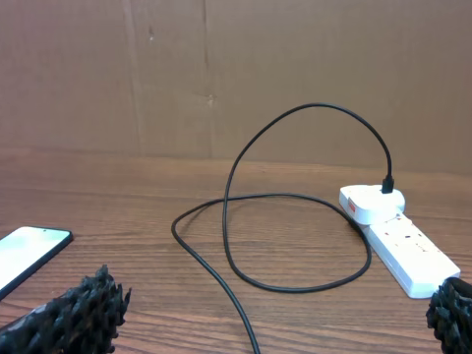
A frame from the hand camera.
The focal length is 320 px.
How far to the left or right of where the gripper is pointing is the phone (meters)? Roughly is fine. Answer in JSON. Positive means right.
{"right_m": -0.30}
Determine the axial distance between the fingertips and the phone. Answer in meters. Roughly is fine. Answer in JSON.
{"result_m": 0.21}
